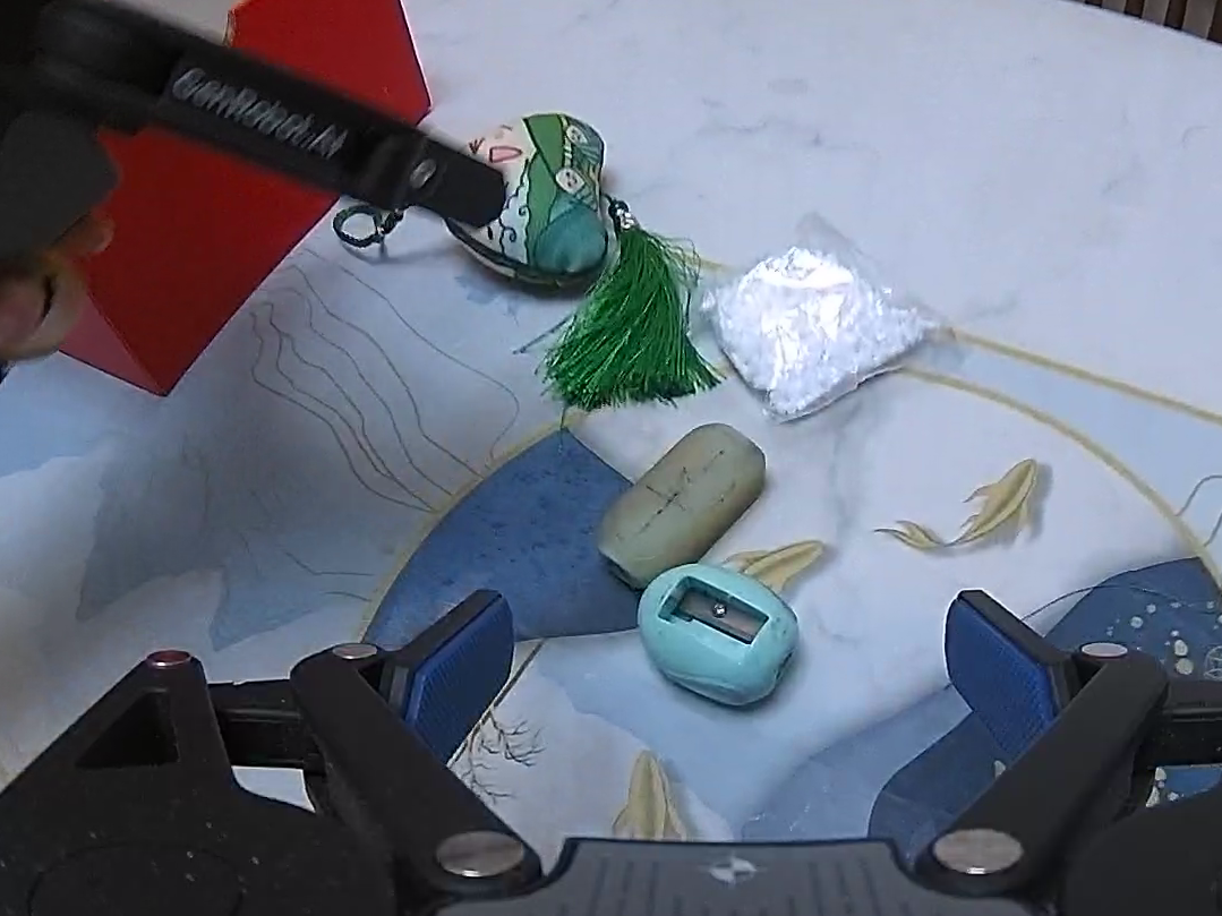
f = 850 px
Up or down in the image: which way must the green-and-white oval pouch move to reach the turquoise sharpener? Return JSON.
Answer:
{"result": "down"}
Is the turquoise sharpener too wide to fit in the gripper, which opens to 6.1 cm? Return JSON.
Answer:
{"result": false}
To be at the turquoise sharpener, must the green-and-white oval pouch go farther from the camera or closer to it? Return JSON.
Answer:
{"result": "closer"}
